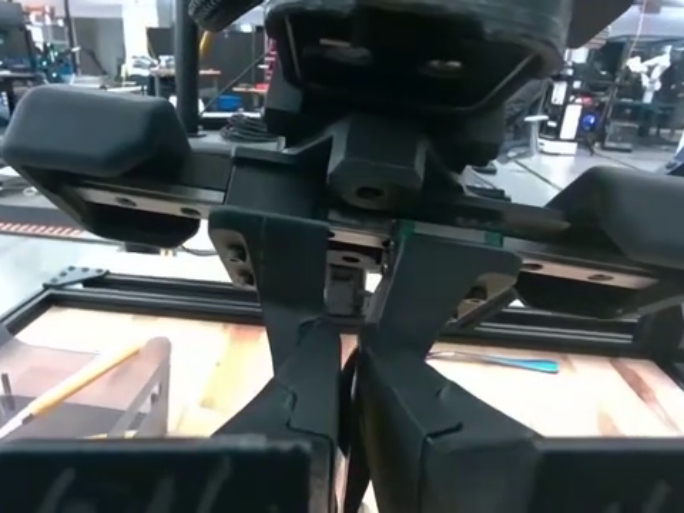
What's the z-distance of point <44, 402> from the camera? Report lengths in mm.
341mm
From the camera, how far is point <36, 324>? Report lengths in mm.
505mm
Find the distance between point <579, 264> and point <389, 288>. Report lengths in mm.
55mm
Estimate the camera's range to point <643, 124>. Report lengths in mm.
4954mm
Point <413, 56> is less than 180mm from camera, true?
yes
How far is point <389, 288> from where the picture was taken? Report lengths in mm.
111mm
